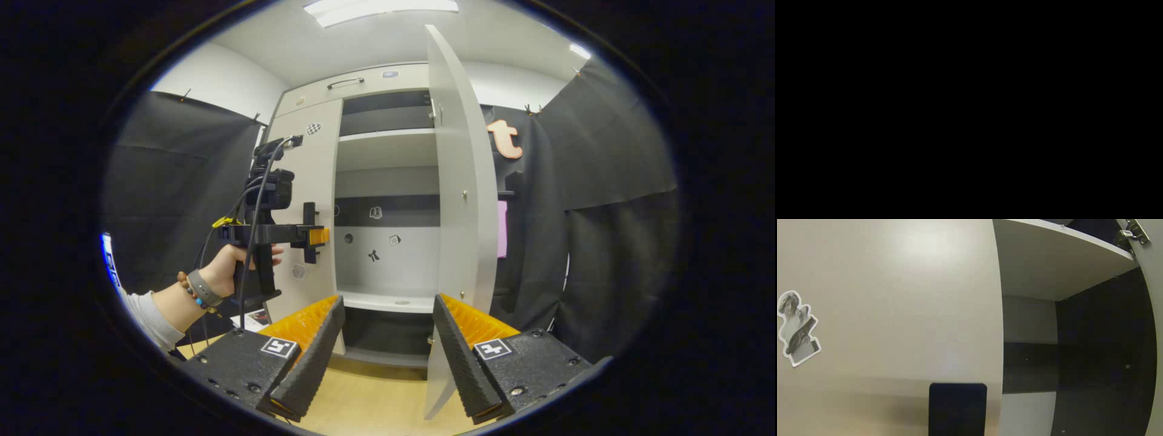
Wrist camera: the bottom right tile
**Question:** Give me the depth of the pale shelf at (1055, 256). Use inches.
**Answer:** approximately 10.2 inches

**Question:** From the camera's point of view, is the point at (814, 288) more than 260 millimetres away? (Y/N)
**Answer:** N

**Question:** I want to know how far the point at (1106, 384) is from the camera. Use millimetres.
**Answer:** approximately 299 millimetres

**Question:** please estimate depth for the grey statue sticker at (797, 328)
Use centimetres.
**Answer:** approximately 11.8 centimetres

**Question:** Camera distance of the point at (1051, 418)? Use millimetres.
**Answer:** approximately 425 millimetres

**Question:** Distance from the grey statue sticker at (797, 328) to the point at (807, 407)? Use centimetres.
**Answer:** approximately 6.5 centimetres

